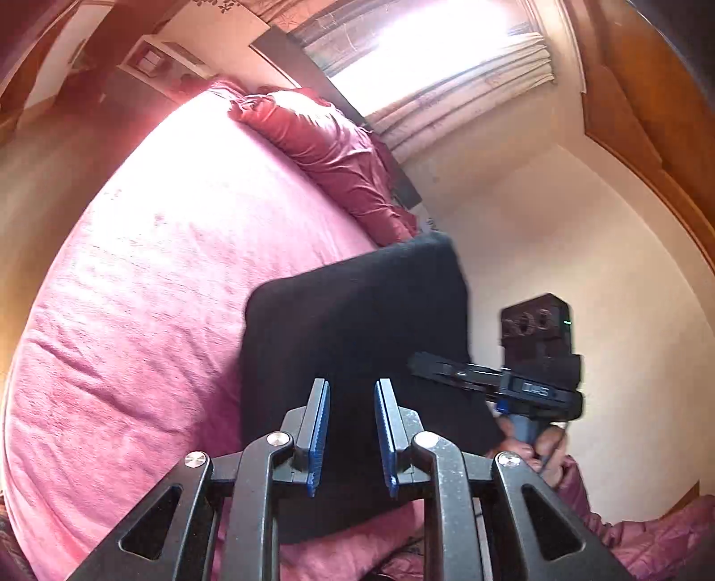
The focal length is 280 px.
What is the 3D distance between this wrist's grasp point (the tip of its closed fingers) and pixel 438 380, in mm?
99

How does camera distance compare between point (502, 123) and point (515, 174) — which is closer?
point (502, 123)

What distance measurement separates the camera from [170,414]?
0.690ft

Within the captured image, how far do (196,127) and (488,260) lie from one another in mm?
2525

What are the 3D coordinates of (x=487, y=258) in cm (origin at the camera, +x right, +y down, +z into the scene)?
(131.0, -51.2, 237.2)

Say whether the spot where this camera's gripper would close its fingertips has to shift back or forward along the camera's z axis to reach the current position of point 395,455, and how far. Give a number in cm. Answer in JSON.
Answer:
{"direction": "back", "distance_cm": 5.6}

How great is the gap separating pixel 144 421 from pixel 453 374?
27.3cm

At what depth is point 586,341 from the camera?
1.627 metres

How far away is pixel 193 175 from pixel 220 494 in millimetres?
543

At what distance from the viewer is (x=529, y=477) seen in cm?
5.5

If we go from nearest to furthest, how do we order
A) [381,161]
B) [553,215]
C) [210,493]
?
[210,493] → [381,161] → [553,215]

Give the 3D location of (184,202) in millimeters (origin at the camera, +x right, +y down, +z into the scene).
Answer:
(-279, -183, 369)

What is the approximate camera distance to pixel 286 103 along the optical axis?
0.846 metres

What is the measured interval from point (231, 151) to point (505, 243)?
2.496 meters

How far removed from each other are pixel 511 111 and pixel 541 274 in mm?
1596

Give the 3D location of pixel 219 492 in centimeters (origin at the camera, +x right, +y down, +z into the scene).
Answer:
(-4.0, 5.5, 6.3)

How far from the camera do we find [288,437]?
0.078 metres

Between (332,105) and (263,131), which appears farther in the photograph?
(332,105)

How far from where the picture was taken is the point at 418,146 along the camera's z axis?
1.874 metres

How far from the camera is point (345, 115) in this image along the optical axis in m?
1.474

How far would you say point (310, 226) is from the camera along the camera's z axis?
768 millimetres

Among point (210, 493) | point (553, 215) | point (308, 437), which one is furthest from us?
point (553, 215)

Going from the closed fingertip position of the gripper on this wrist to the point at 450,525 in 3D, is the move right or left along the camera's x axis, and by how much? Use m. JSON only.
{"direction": "right", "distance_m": 0.022}

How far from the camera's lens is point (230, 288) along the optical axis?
1.204ft

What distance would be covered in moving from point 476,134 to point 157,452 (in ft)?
9.332

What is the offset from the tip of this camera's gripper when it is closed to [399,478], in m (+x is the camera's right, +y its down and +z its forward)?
(0.014, 0.013, -0.064)

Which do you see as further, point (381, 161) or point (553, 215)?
point (553, 215)
